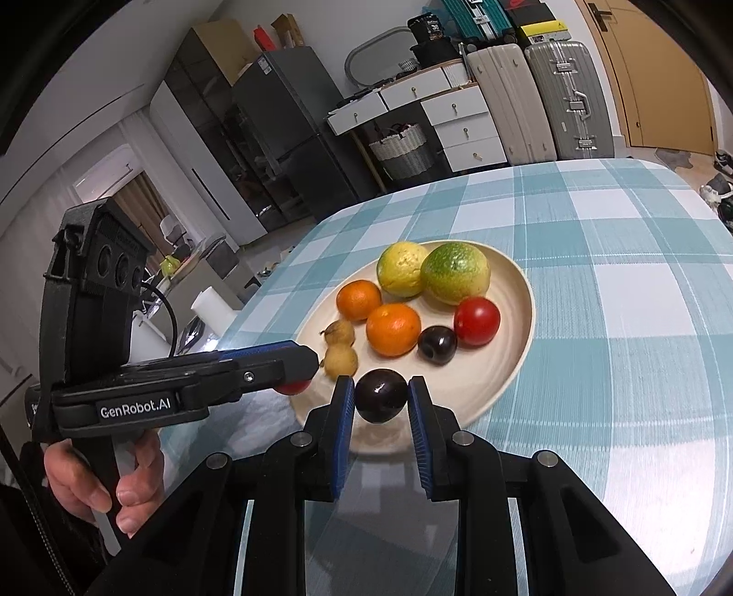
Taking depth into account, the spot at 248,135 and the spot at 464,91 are 81.4 inches apart.
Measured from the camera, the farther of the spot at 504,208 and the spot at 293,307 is the spot at 293,307.
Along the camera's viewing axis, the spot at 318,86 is 64.8 inches out.
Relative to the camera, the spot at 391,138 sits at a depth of 61.6 inches.
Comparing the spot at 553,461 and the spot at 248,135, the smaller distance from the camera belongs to the spot at 553,461.
